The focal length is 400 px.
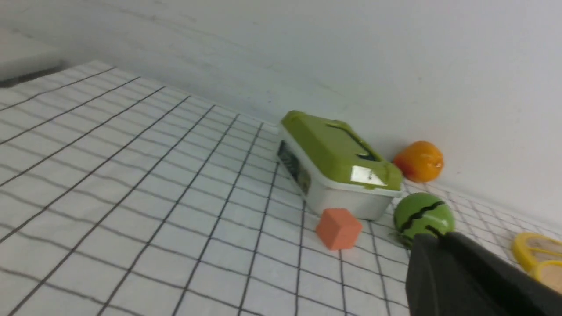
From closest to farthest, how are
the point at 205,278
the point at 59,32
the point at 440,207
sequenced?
the point at 205,278 < the point at 440,207 < the point at 59,32

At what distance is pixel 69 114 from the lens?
519 millimetres

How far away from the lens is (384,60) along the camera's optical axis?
2.359ft

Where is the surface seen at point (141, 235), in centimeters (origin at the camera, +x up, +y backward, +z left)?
(-6.7, -36.5, 13.1)

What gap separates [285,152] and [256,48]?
23.2 centimetres

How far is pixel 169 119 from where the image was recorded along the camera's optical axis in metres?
0.63

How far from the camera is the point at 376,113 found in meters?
0.76

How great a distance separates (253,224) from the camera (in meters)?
0.45

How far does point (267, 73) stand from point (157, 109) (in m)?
0.21

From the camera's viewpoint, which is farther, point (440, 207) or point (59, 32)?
point (59, 32)

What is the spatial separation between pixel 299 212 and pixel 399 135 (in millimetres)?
359

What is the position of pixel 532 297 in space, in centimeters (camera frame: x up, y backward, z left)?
(-2.7, -8.0, -5.0)

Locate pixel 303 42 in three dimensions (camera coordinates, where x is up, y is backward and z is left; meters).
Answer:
(0.217, -0.714, -0.036)

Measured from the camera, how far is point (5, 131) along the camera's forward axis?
43.2cm

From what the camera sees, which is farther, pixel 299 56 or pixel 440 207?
pixel 299 56

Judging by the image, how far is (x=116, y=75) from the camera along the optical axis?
2.348 ft

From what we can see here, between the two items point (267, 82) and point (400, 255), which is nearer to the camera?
point (400, 255)

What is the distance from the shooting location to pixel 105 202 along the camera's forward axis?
388 millimetres

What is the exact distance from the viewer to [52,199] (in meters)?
0.36

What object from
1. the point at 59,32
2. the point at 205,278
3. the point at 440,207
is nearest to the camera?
the point at 205,278

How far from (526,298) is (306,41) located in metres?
0.68

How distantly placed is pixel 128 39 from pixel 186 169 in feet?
1.17

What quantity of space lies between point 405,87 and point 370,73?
7.1 cm
